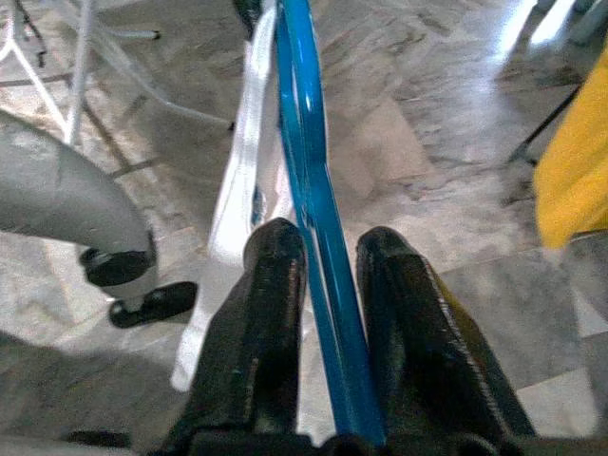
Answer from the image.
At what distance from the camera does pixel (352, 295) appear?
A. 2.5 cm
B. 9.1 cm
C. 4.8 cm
B
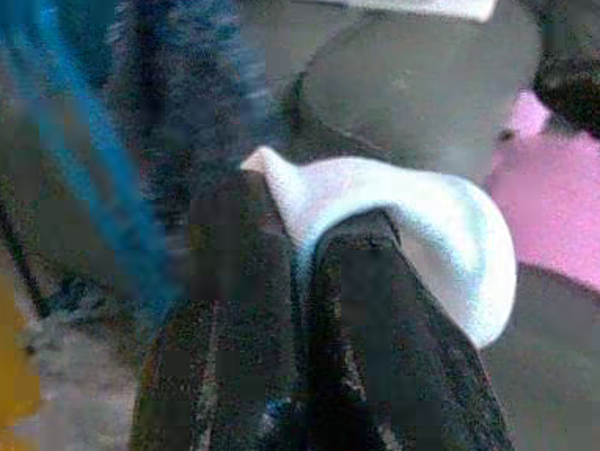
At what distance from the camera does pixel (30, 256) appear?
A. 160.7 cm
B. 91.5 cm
B
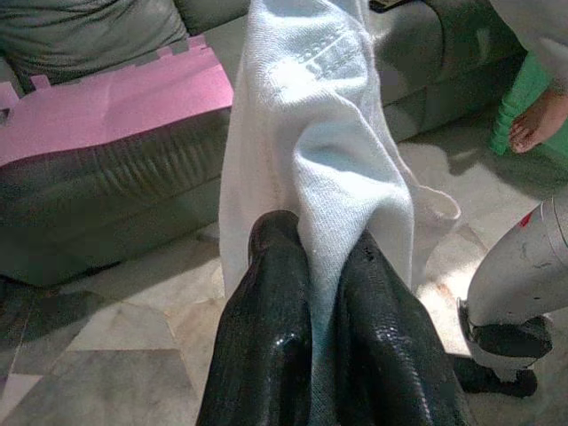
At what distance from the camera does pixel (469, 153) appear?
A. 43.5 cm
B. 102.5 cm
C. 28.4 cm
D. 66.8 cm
B
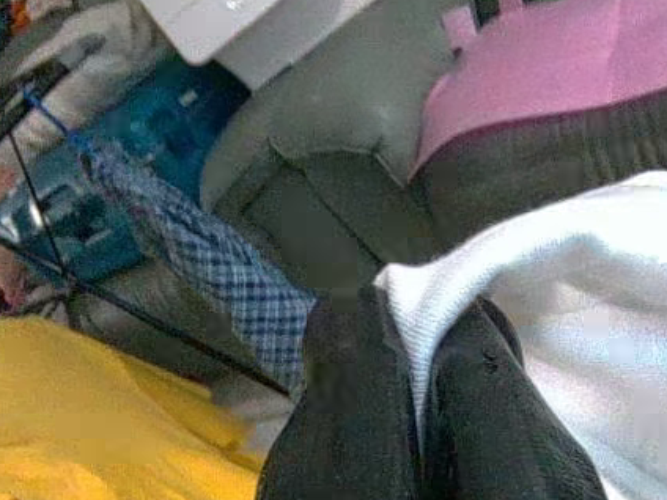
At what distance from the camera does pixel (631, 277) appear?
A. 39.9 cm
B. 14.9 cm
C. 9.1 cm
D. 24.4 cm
C
